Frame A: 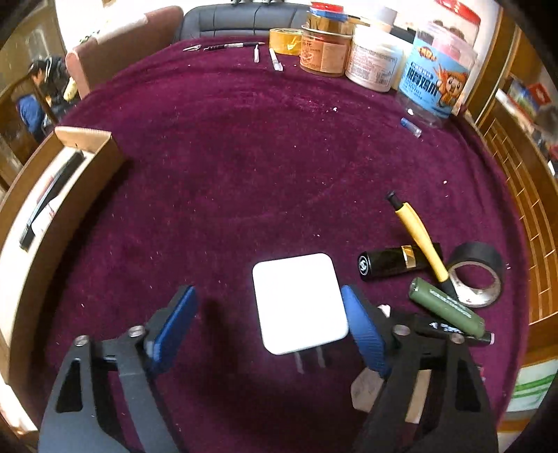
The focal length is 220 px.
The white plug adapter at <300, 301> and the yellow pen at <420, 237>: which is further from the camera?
yellow pen

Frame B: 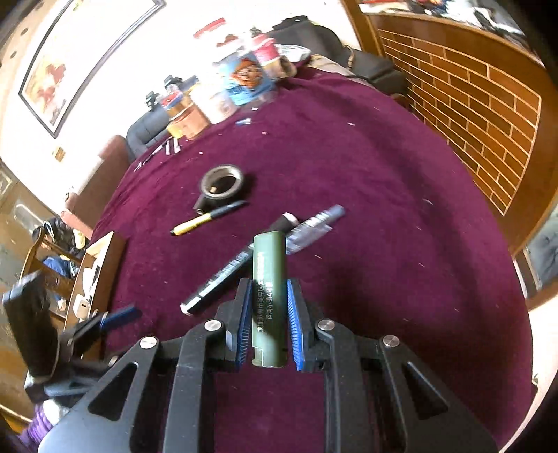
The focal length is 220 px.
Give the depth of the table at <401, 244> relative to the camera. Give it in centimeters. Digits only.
14.8

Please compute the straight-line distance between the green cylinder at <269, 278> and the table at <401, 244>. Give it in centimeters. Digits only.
11.4

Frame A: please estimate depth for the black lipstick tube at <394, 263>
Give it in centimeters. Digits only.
12.5

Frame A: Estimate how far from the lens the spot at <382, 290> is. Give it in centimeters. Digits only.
13.2

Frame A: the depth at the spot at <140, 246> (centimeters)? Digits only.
14.5

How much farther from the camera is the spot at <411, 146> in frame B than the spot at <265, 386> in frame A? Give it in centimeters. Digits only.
6.9

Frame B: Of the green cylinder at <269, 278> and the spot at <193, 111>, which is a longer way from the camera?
spot at <193, 111>

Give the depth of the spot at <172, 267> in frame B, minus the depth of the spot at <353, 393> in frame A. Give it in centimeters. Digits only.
16.9

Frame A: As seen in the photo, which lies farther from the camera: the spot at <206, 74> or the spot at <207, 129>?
spot at <206, 74>

